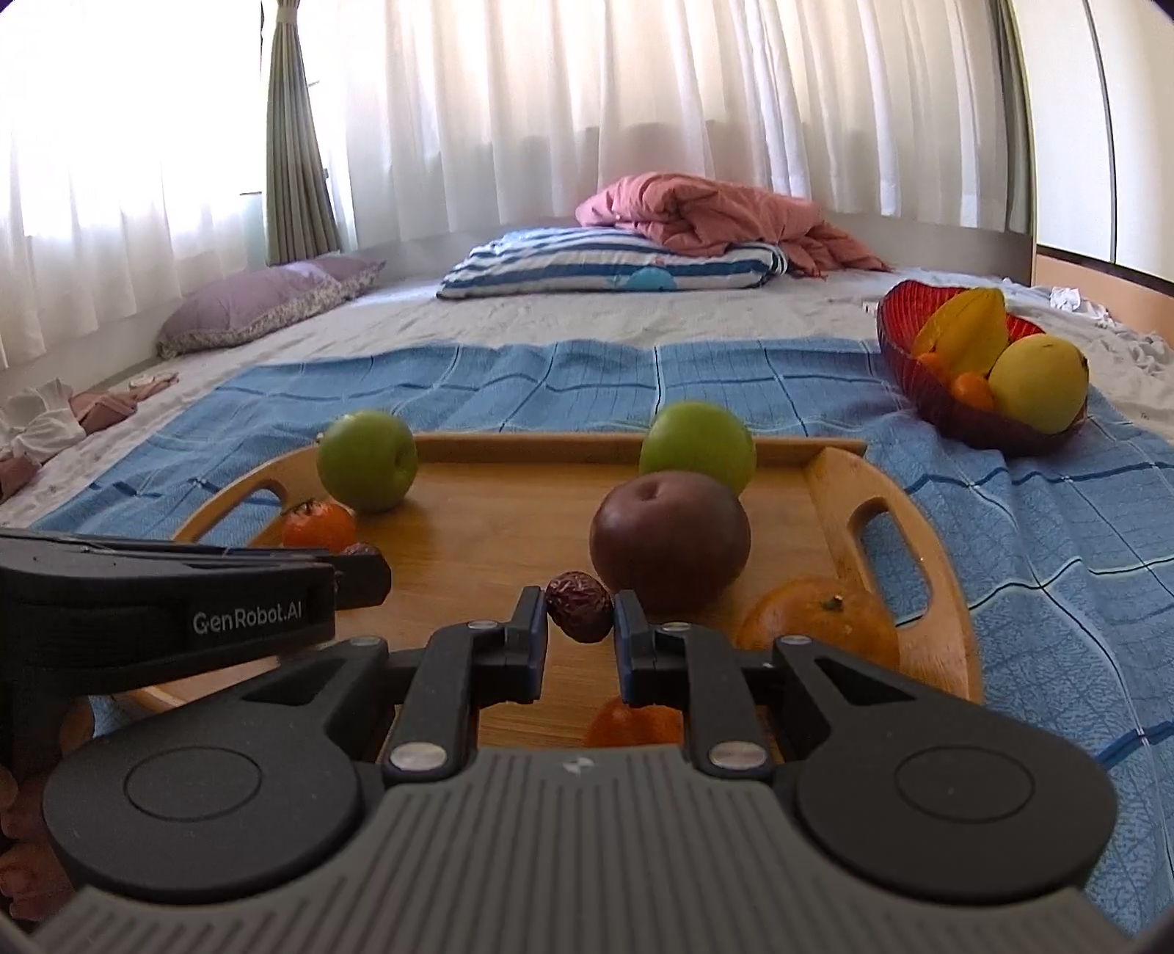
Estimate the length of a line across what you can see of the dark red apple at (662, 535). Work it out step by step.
Real size ≈ 6.1 cm
Endpoints: (605, 497), (732, 583)
Apparent size = √((732 - 605)² + (583 - 497)²) = 153 px
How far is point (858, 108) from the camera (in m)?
1.174
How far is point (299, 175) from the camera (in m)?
1.322
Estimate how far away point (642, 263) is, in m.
0.972
